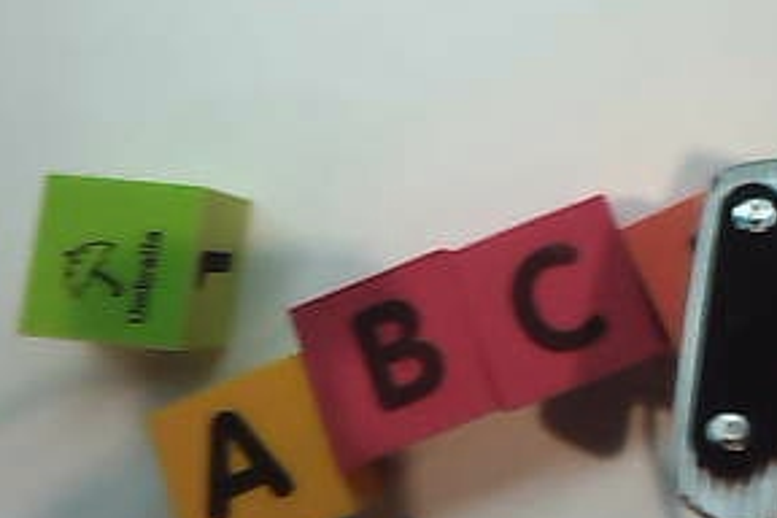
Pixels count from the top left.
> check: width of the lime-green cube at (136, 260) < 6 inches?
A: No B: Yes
B
